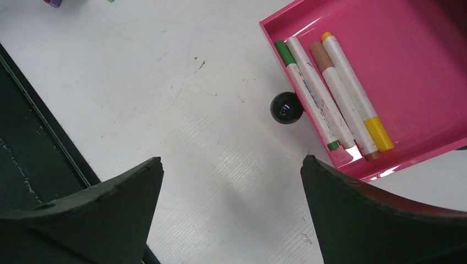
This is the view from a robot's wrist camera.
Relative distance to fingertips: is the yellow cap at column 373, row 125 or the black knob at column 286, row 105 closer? The black knob.
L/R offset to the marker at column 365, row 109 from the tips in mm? Right 117 mm.
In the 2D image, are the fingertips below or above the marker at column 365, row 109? Below.
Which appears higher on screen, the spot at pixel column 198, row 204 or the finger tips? The finger tips.
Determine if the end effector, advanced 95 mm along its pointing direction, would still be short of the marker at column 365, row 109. No.
